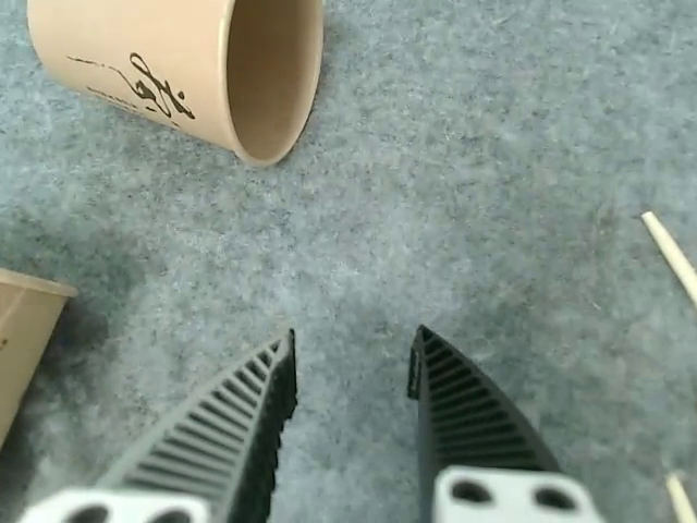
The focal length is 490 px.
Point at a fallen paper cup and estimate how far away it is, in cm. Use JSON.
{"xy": [175, 65], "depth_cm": 14.8}
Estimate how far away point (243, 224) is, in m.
0.189
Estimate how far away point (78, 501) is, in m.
0.073
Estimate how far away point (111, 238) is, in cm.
18.9
